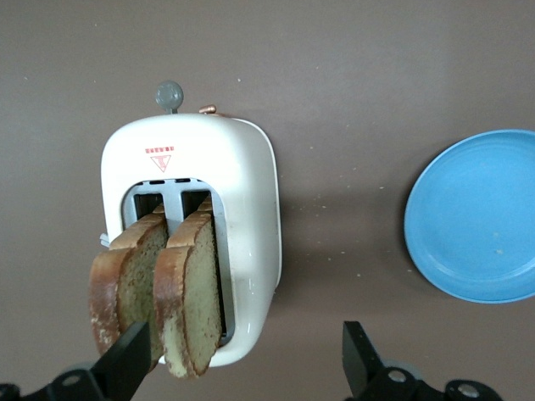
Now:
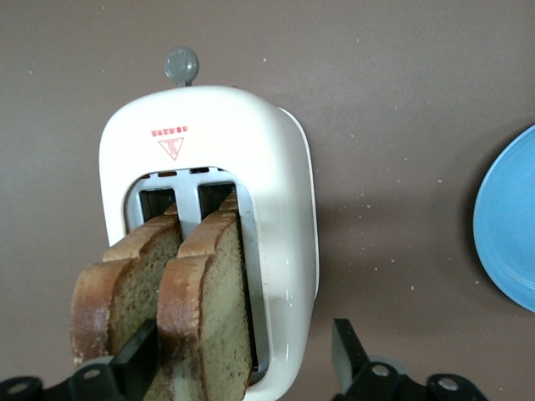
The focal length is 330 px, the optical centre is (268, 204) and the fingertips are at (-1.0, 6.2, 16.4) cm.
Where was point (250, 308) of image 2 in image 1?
[221, 287]
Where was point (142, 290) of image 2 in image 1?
[138, 271]
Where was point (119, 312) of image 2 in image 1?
[124, 286]
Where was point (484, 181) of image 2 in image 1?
[414, 188]
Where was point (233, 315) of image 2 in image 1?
[207, 291]
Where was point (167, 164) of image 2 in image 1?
[157, 175]
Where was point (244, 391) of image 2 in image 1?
[215, 349]
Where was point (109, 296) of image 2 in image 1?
[117, 274]
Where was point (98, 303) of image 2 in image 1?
[109, 280]
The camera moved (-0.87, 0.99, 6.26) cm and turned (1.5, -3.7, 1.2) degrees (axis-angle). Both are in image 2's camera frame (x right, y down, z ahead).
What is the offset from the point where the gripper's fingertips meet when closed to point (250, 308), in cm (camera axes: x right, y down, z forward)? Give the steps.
In image 1: (221, 287)
Lens distortion: small
Without the rotation = (221, 287) rotated by (-1.5, 3.7, -1.2) degrees = (244, 296)
Shift in y = 296 − 308 = -12 px
Pixels from centre = 296 − 204 = 92 px
Depth = (focal length × move down − pixels from centre × move ahead) ÷ shift = (330 × 0.99 − 92 × 6.26) ÷ (-12) = (326.7 − 575.92) ÷ (-12) = -249.22 ÷ (-12) = 20.8 cm
Right of the camera = (x − centre x) × depth ÷ focal length = (250 − 268) × 20.8 ÷ 330 = -1.1 cm
Down from the camera = (y − centre y) × depth ÷ focal length = (308 − 204) × 20.8 ÷ 330 = 6.6 cm
Offset = (right, down, depth) − fingertips = (-1.1, 6.6, 20.8) − (-1.0, 6.2, 16.4) = (-0.1, 0.4, 4.4) cm
If I closed now, would that point be between the fingertips? no
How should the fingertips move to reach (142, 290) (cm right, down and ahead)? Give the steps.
In image 1: (138, 271)
Lens distortion: small
Without the rotation = (138, 271) rotated by (-1.5, 3.7, -1.2) degrees = (163, 281)
Shift in x = 163 − 142 = 21 px
Pixels from centre = 163 − 268 = -105 px
Depth = (focal length × move right − pixels from centre × move ahead) ÷ shift = (330 × (-0.87) − (-105) × 6.26) ÷ 21 = (-287.1 − (-657.3)) ÷ 21 = 370.2 ÷ 21 = 17.6 cm
Right of the camera = (x − centre x) × depth ÷ focal length = (142 − 268) × 17.6 ÷ 330 = -6.7 cm
Down from the camera = (y − centre y) × depth ÷ focal length = (290 − 204) × 17.6 ÷ 330 = 4.6 cm
Offset = (right, down, depth) − fingertips = (-6.7, 4.6, 17.6) − (-1.0, 6.2, 16.4) = (-5.7, -1.6, 1.2) cm
If I closed now, would that point be between the fingertips? no
